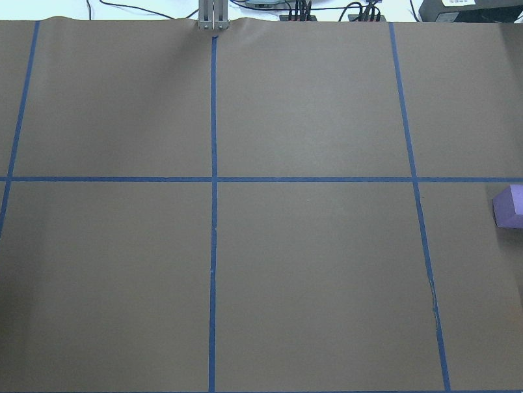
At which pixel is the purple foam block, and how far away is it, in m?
(518, 206), 0.822 m
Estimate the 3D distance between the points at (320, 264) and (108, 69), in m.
0.619
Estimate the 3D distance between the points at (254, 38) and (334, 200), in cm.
42.9
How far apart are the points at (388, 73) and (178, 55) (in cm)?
46.7
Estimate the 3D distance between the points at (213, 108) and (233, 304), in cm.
42.0
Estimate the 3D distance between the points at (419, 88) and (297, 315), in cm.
57.4
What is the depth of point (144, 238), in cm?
85.4
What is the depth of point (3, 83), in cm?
97.9
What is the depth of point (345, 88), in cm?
98.3
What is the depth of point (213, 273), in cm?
83.1
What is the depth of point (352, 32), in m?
1.035
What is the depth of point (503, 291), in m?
0.828
